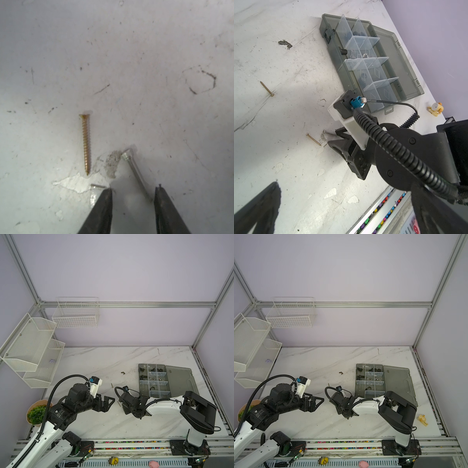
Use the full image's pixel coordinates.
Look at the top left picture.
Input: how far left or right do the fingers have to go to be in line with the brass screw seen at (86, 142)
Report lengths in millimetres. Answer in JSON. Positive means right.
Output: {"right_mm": -31}
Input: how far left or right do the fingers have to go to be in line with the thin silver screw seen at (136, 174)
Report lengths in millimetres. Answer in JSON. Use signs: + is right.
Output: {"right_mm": 4}
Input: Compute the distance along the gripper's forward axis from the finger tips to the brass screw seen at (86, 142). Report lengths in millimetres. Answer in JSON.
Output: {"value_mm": 20}
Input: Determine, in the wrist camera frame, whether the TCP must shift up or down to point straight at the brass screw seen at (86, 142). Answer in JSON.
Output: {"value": "up"}
